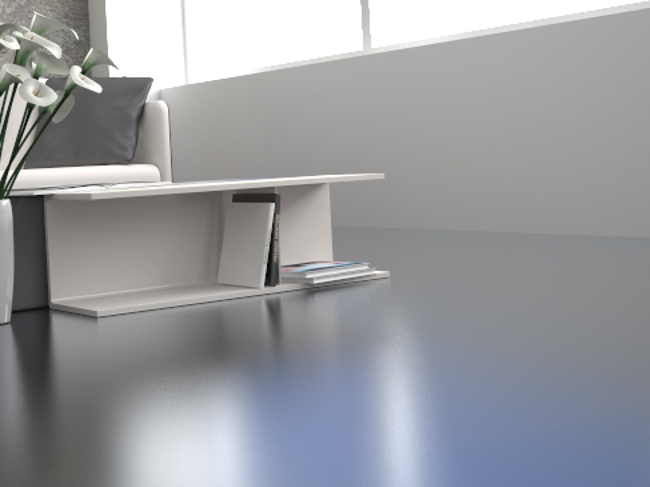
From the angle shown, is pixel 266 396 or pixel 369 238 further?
pixel 369 238

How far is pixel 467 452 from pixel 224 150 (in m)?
5.72

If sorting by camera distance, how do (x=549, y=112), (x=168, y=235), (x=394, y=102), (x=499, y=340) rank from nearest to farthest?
(x=499, y=340), (x=168, y=235), (x=549, y=112), (x=394, y=102)

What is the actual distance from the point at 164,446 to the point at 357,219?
4456 mm

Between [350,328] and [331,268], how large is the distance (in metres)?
0.85

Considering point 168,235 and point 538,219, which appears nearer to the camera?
point 168,235

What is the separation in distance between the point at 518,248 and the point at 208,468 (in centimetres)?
295

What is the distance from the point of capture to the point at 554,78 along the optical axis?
4813 millimetres

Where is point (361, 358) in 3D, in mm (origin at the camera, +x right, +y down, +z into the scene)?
(67, 212, 2225)

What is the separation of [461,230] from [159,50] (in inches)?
125

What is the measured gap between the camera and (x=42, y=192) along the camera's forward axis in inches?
124

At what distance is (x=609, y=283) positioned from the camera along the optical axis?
124 inches

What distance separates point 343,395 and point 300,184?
188cm

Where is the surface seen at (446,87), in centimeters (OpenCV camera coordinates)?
(56, -72, 538)

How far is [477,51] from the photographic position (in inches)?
204

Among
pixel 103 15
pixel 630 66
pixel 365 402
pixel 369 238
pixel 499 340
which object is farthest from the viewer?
pixel 103 15

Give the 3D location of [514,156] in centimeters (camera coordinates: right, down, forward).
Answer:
(82, -38, 506)

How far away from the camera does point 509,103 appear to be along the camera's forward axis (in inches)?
199

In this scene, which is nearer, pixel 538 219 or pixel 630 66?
pixel 630 66

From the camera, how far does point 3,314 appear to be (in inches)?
117

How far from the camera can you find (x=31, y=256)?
3.24 meters

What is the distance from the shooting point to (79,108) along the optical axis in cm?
528

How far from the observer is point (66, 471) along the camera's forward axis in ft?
5.01
